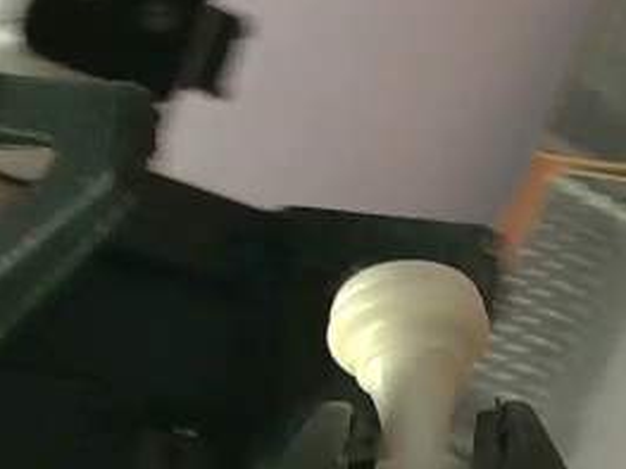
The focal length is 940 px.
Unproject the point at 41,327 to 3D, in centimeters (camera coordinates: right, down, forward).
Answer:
(-5.1, 1.7, 18.7)

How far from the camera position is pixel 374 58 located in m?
0.682

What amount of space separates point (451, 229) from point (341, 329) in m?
0.067

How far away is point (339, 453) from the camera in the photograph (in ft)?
0.263

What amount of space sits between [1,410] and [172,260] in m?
0.045

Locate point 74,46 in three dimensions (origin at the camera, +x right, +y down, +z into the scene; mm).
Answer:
(-51, -40, 202)

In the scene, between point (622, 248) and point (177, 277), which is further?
point (622, 248)

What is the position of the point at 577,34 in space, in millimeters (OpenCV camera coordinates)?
(208, -157, 707)

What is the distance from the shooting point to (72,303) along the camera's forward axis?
0.192 m

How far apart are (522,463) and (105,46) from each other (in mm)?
155

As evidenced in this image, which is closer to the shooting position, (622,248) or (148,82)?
(148,82)

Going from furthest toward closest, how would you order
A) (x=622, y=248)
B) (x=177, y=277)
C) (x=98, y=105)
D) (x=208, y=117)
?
(x=208, y=117)
(x=622, y=248)
(x=177, y=277)
(x=98, y=105)

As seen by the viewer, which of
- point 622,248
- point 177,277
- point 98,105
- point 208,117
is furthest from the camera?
point 208,117

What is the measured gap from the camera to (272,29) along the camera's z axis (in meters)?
0.663

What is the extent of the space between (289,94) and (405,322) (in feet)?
1.914

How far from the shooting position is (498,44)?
69.7 cm

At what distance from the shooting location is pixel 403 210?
71.4 centimetres

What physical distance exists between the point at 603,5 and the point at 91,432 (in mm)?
456

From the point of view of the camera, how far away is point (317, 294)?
203mm

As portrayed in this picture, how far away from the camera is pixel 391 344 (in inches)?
4.10

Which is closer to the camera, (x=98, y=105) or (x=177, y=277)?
(x=98, y=105)

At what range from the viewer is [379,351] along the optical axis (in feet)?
0.344

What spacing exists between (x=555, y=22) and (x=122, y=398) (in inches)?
23.19
